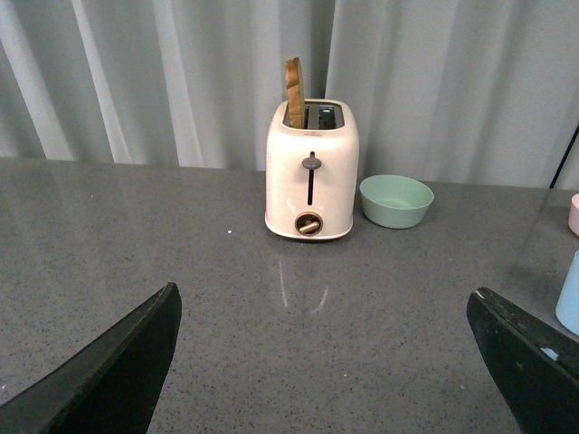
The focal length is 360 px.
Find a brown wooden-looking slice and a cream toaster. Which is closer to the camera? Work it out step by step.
Brown wooden-looking slice: pixel (294, 86), depth ≈ 50.4 cm
Cream toaster: pixel (312, 160), depth ≈ 45.2 cm
Comparison: 45.2 < 50.4
Answer: cream toaster
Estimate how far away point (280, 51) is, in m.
0.62
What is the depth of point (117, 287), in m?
0.46
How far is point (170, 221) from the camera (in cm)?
60.2
